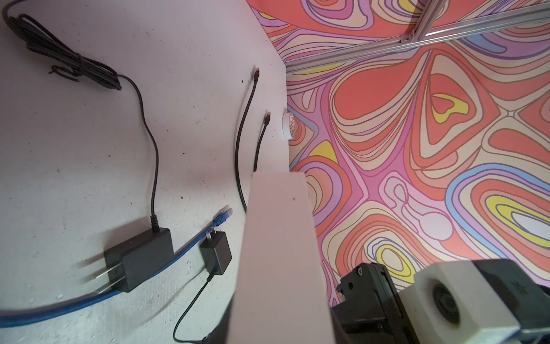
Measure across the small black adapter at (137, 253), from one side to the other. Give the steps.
Physical size ≈ 3.9 cm
Edges: (130, 238), (149, 277)
Size in the image = sqrt((149 - 130)^2 + (277 - 238)^2) = 43 px
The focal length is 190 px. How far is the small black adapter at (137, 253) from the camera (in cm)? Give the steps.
Depth = focal length * physical size / size in the image = 190 * 3.9 / 43 = 17.2 cm
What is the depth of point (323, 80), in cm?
75.7
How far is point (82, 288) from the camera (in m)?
0.157
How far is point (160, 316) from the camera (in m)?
0.221
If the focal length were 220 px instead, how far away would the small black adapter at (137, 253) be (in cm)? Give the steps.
Depth = focal length * physical size / size in the image = 220 * 3.9 / 43 = 20.0 cm
